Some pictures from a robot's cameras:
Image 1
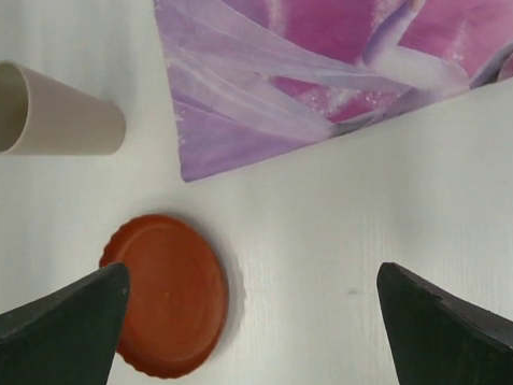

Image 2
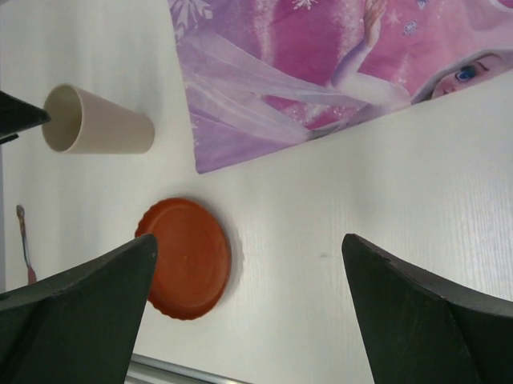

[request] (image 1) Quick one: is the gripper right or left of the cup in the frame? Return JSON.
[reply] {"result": "right"}
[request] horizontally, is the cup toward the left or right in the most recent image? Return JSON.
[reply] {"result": "left"}
